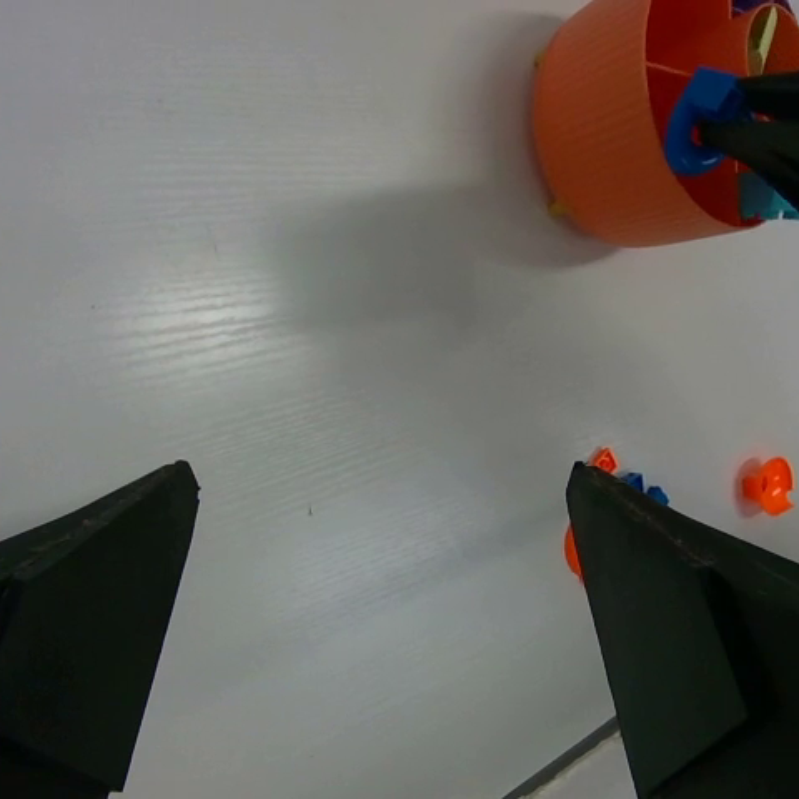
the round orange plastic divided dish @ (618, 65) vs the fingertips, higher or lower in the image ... higher
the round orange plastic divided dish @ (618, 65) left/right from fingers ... right by 4.3 inches
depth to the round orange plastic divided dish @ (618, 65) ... 12.1 inches
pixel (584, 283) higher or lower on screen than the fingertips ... higher
